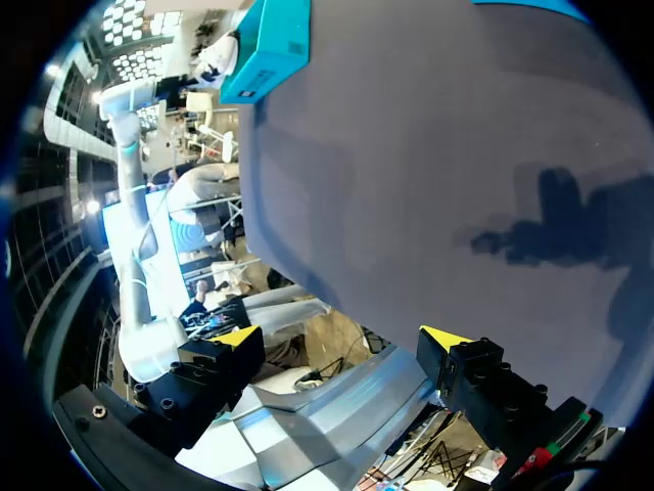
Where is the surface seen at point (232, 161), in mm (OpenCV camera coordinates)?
(-1335, -1105, 2225)

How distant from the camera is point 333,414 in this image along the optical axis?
48.6 centimetres

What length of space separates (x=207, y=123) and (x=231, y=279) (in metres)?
3.156

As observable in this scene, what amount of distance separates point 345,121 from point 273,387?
3184 millimetres

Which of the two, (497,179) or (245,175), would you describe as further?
(245,175)

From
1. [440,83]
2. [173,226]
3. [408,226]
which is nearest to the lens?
[440,83]

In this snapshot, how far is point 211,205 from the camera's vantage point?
240.5 centimetres

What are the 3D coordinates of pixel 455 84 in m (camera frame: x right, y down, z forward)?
(0.156, -0.229, 0.197)

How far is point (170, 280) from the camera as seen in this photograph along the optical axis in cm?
142.6

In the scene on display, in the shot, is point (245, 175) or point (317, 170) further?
point (245, 175)

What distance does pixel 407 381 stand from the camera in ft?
2.053

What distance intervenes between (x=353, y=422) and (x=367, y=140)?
2.293 ft

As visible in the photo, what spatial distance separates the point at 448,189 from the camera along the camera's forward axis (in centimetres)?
26.5

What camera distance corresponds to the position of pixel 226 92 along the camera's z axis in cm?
45.7

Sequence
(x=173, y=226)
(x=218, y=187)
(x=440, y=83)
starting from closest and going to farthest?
1. (x=440, y=83)
2. (x=218, y=187)
3. (x=173, y=226)

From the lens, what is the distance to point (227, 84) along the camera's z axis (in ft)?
1.710

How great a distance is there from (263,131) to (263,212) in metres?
0.296

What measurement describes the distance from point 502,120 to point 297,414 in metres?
0.805

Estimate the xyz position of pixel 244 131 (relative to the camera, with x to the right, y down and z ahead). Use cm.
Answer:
(-40.9, -50.6, 74.0)

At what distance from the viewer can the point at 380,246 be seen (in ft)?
1.268

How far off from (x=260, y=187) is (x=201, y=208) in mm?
2234

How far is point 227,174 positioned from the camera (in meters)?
2.190
